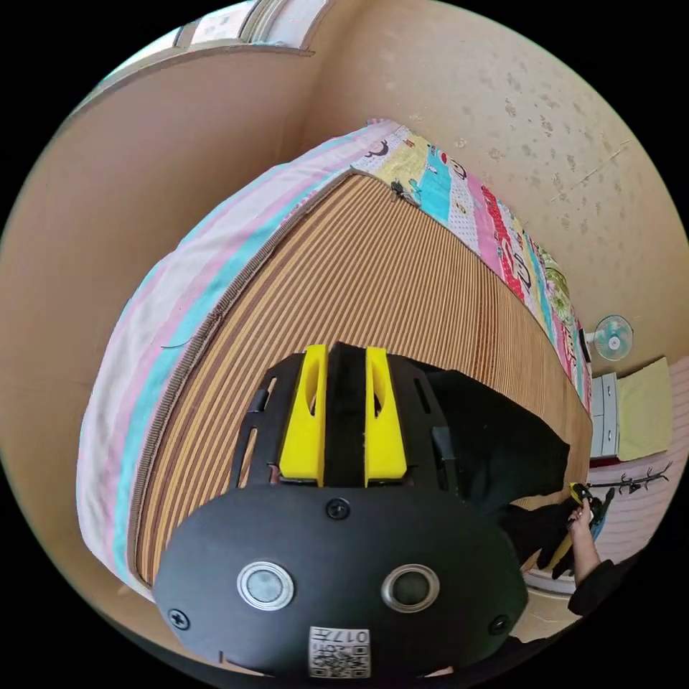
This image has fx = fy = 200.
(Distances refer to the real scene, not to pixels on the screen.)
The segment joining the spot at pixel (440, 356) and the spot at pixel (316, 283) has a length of 8.2 inches.
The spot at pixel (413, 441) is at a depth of 2.8 inches.
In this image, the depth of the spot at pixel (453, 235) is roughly 15.8 inches.
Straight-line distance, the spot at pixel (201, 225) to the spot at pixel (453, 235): 20.1 inches.
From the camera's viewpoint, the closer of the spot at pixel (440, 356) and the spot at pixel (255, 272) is the spot at pixel (255, 272).
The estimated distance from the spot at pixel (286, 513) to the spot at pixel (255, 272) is 9.4 inches.
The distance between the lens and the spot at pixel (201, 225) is 7.9 inches.
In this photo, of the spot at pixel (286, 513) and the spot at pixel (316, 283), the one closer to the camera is the spot at pixel (286, 513).
